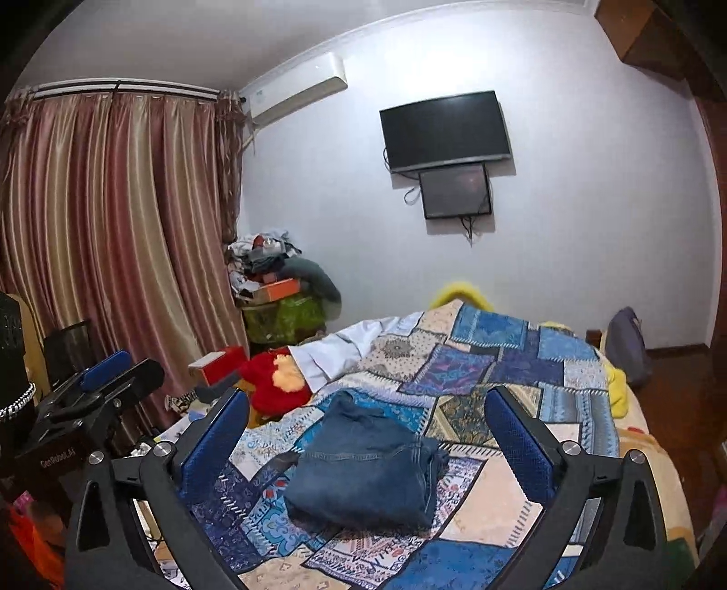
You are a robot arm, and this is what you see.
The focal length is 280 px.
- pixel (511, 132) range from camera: 1.258m
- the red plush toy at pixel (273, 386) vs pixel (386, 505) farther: the red plush toy at pixel (273, 386)
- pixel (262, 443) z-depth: 0.518m
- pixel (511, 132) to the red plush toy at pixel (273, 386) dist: 1.776m
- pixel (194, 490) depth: 0.062m
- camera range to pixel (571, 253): 1.330m
